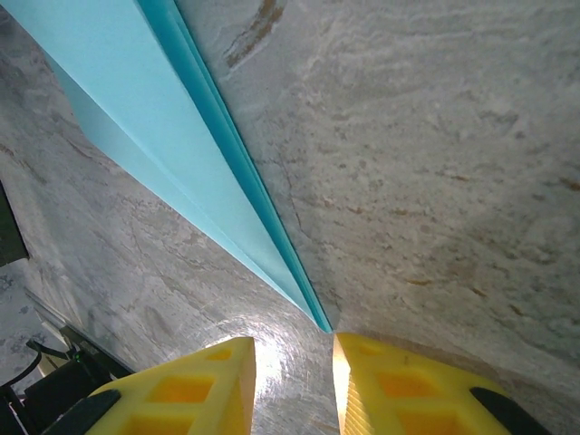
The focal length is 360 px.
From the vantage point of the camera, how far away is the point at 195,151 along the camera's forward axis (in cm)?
10.9

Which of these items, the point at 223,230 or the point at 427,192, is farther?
the point at 223,230

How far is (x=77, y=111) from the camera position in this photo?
6.12 inches

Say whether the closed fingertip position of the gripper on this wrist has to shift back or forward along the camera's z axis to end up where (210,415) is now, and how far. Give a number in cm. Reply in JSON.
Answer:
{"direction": "back", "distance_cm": 3.6}

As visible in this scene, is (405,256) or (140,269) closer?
(405,256)

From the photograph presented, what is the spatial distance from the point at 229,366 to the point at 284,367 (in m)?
0.065

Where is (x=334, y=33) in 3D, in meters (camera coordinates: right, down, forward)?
(0.008, -0.035, 0.067)

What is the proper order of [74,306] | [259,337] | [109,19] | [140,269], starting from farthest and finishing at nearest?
[74,306]
[140,269]
[259,337]
[109,19]

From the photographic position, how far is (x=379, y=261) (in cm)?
8.3

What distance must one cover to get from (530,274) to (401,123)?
3.6cm

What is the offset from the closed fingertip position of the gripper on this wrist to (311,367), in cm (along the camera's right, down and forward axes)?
(0.6, 1.6, 2.7)

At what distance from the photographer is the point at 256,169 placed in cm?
9.7

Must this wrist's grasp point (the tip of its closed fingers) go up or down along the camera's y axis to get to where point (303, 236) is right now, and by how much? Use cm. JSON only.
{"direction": "up", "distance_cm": 3.0}

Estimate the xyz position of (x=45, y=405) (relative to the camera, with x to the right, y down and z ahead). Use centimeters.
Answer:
(-23.6, 18.0, 33.7)

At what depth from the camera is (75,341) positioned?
1.327 feet

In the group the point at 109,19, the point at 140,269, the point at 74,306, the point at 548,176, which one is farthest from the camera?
the point at 74,306

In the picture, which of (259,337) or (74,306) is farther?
(74,306)

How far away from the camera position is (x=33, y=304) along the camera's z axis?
22.69 inches

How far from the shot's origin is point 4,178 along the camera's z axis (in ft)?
1.041

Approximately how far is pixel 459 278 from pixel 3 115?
0.293 m

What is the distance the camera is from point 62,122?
0.174m

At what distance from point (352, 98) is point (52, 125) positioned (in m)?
0.182

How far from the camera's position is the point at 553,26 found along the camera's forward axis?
47 mm

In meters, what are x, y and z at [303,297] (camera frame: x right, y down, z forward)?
(0.003, 0.023, 0.103)

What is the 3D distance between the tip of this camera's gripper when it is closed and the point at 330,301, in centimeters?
1.7

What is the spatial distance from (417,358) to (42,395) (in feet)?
1.326

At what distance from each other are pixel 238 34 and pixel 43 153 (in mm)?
193
